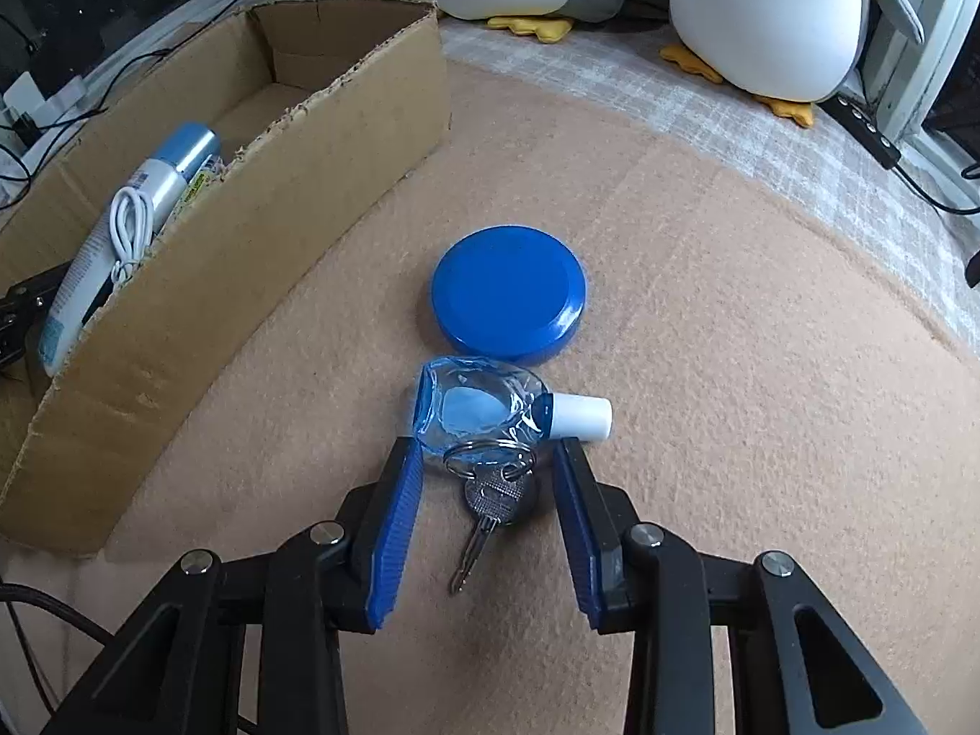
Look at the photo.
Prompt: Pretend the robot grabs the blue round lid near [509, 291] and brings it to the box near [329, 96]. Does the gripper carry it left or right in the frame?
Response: left

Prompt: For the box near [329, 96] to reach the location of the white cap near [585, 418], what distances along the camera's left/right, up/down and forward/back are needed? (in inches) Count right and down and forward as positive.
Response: [2.9, 3.8, 0.2]

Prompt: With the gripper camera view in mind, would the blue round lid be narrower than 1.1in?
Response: Nope.

